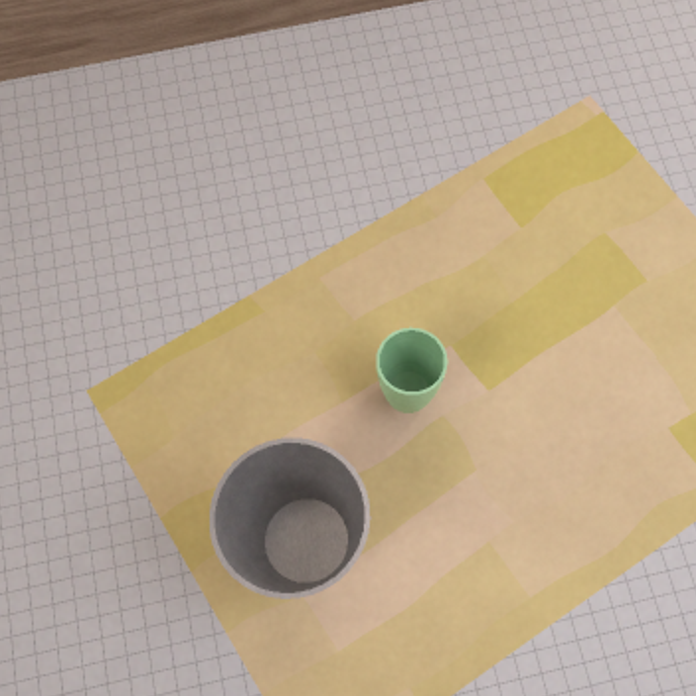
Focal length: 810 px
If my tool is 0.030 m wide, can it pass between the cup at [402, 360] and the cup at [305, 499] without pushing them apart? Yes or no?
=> Yes
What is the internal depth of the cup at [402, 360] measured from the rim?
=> 0.064 m
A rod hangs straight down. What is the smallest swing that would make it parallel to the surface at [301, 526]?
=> 90°
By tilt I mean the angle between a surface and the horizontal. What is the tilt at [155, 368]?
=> 0°
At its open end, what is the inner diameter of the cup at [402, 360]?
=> 0.042 m
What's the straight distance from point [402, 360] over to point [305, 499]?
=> 0.118 m
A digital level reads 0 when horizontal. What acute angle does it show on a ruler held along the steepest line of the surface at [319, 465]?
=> 83°
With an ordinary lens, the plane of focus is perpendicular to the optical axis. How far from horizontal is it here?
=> 21°
